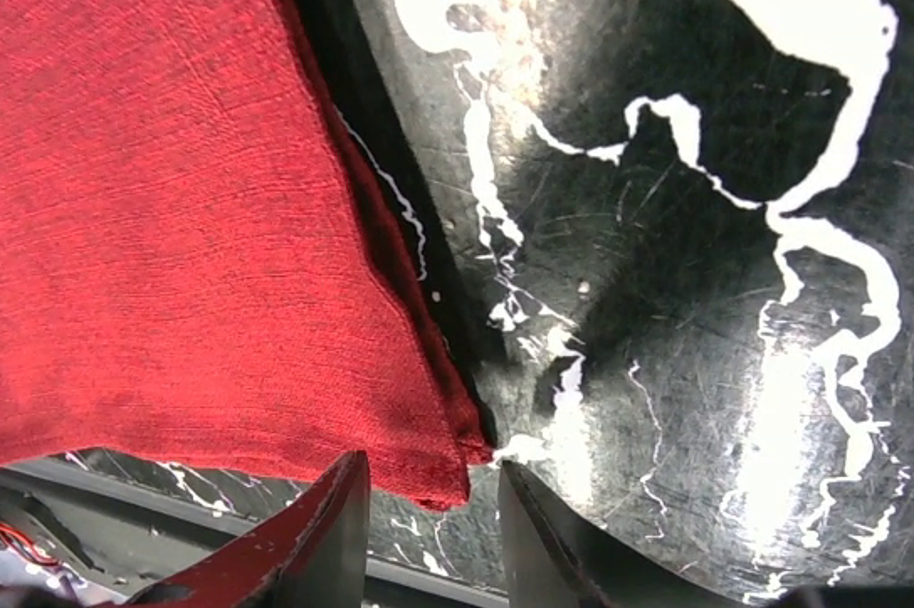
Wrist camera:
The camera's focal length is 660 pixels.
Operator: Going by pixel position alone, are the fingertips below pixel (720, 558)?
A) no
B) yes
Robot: A)
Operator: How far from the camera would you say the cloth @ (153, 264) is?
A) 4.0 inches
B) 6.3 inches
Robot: B)
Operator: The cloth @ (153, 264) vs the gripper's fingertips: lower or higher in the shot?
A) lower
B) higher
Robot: B)
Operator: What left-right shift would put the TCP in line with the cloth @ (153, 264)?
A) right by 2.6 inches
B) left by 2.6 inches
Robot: B)
